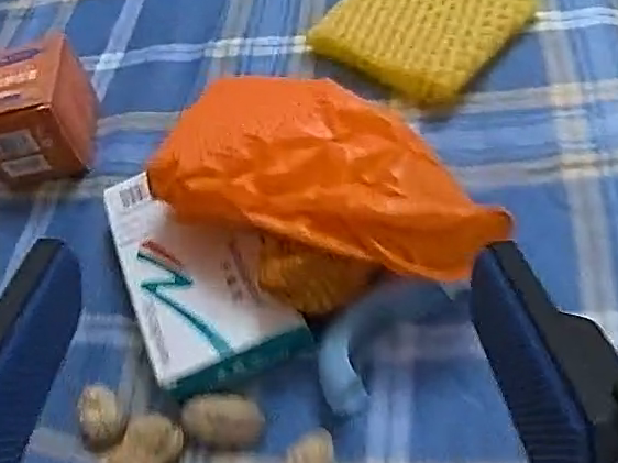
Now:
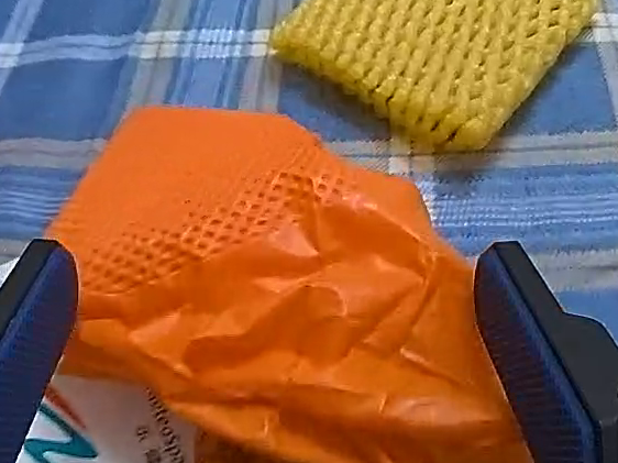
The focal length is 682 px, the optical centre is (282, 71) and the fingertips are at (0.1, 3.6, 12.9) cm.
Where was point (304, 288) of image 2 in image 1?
[324, 148]
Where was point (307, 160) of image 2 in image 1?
[329, 93]
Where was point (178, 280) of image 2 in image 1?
[251, 154]
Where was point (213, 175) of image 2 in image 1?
[269, 105]
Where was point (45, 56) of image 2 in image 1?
[141, 60]
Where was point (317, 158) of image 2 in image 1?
[334, 89]
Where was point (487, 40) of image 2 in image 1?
[455, 30]
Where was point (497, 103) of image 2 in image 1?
[459, 68]
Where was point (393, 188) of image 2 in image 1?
[387, 115]
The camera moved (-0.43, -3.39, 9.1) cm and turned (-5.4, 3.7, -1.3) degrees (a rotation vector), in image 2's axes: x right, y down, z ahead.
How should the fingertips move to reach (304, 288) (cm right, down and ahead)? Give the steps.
Match in image 1: (324, 148)
Lens distortion: small
Corrected for the turn = (324, 148) rotated by (5.4, -3.7, 1.3) degrees = (279, 84)
Parallax in y = 84 - 288 = -204 px
Pixels from centre = 84 - 71 = 13 px
Depth = (focal length · move down - pixels from centre · move ahead) / parallax = (682 · (-3.39) - 13 · 9.1) / (-204) = (-2311.98 - 118.3) / (-204) = -2430.28 / (-204) = 11.9 cm
Right of the camera = (x - centre x) · depth / focal length = (304 - 282) · 11.9 / 682 = 0.4 cm
Down from the camera = (y - centre y) · depth / focal length = (288 - 71) · 11.9 / 682 = 3.8 cm
From the fingertips = (right, down, depth) - fingertips = (0.4, 3.8, 11.9) - (0.1, 3.6, 12.9) = (0.3, 0.2, -1.0) cm
Is that point where the fingertips would close? yes
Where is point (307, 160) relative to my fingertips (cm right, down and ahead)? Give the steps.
Match in image 1: (329, 93)
Lens distortion: small
Corrected for the turn = (329, 93) rotated by (5.4, -3.7, 1.3) degrees = (285, 29)
Parallax in y = 29 - 160 = -131 px
Pixels from centre = 29 - 71 = -42 px
Depth = (focal length · move down - pixels from centre · move ahead) / parallax = (682 · (-3.39) - (-42) · 9.1) / (-131) = (-2311.98 - (-382.2)) / (-131) = -1929.78 / (-131) = 14.7 cm
Right of the camera = (x - centre x) · depth / focal length = (307 - 282) · 14.7 / 682 = 0.5 cm
Down from the camera = (y - centre y) · depth / focal length = (160 - 71) · 14.7 / 682 = 1.9 cm
From the fingertips = (right, down, depth) - fingertips = (0.5, 1.9, 14.7) - (0.1, 3.6, 12.9) = (0.4, -1.7, 1.8) cm
Is that point where the fingertips would close? no
